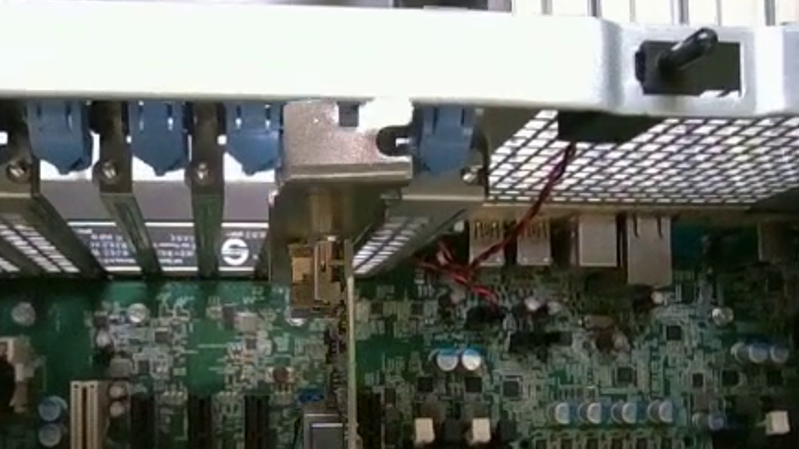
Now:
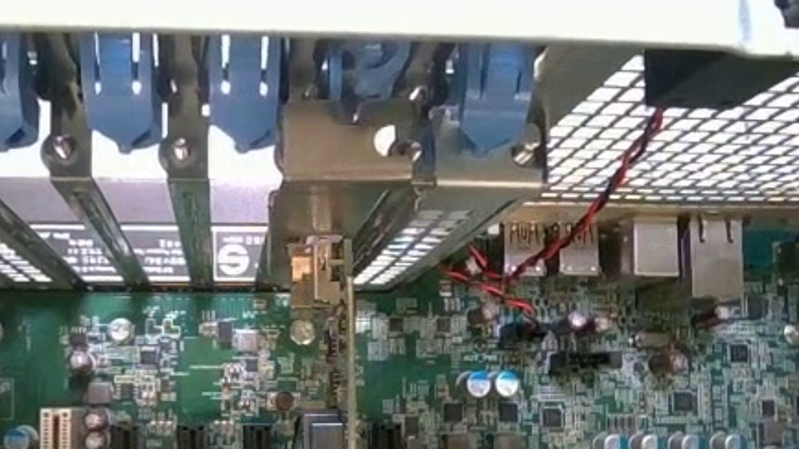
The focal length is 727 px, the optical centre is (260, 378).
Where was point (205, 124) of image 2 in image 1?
[221, 150]
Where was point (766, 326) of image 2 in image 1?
[697, 309]
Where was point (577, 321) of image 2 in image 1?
[532, 305]
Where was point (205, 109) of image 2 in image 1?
[221, 139]
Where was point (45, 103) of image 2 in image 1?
[96, 135]
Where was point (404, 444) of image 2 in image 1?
[383, 411]
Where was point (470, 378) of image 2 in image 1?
[440, 354]
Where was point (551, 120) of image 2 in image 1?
[492, 147]
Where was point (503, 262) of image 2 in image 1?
[468, 254]
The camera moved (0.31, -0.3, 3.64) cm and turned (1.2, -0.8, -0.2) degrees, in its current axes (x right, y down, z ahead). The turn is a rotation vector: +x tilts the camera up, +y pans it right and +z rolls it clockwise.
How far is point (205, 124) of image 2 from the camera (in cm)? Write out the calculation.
In image 1: (221, 150)
Lens distortion: small
With the camera's turn undone = (221, 150) rotated by (-1.2, 0.8, 0.2) degrees = (232, 167)
Parallax in y = 167 - 124 = 43 px
Pixels from centre = 167 - 378 = -211 px
Depth = (focal length * move down - pixels from centre * move ahead) / parallax = (727 * (-0.3) - (-211) * 3.64) / 43 = (-218.1 - (-768.04)) / 43 = 549.94 / 43 = 12.8 cm
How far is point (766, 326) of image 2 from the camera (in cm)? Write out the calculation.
In image 1: (697, 309)
Lens distortion: too large to triangulate
Depth ~ 24.6 cm
